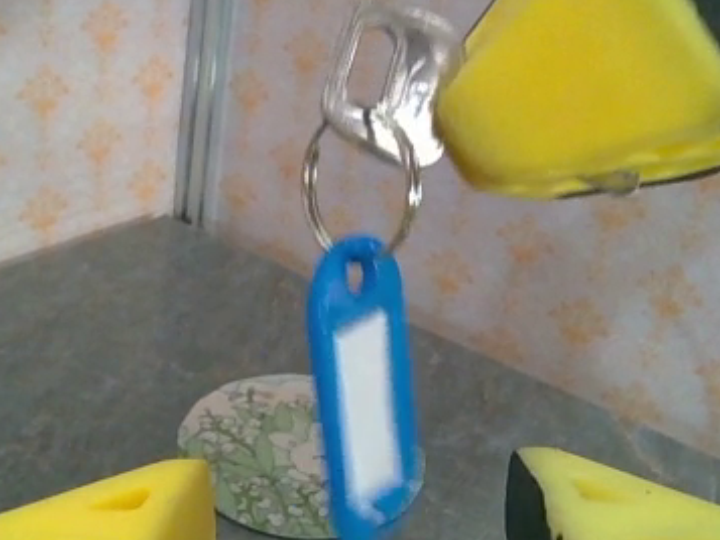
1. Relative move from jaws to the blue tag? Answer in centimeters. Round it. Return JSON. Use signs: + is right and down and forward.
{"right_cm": 0, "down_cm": -1, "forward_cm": 2}
